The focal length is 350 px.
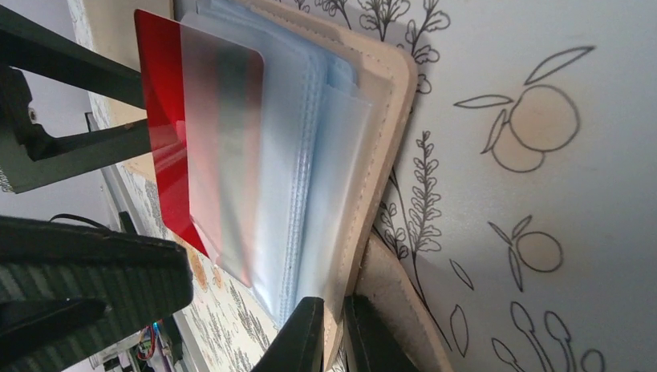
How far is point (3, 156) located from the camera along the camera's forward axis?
121 mm

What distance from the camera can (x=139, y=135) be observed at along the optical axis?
0.130 metres

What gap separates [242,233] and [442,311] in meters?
0.068

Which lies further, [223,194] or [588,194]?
[223,194]

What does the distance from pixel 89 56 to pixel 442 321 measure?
133 mm

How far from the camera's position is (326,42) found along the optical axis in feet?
0.247

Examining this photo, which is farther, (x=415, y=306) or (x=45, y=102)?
(x=45, y=102)

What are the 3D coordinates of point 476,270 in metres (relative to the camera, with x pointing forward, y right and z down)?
(0.063, 0.027, 0.016)

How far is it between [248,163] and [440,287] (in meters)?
0.061

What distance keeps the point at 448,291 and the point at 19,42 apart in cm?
14.0

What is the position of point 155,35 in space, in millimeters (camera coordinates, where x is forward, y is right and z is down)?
(99, -50, -43)

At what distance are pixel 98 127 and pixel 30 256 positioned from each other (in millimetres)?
567

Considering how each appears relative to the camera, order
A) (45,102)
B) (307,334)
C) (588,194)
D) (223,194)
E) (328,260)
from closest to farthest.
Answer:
1. (588,194)
2. (307,334)
3. (328,260)
4. (223,194)
5. (45,102)

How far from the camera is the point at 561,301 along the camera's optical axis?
0.052m

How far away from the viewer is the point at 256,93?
8.7 centimetres

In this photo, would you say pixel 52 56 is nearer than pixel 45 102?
Yes

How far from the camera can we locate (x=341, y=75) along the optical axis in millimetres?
71

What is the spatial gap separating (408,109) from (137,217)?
42.0 cm

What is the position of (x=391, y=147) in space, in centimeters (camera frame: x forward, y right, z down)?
(6.9, 1.3, -0.8)

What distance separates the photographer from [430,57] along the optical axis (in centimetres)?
6.0

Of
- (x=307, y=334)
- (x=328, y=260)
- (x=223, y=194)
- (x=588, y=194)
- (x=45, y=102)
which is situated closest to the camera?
(x=588, y=194)

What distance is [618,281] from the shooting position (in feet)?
0.150

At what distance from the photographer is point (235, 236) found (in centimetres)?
11.7
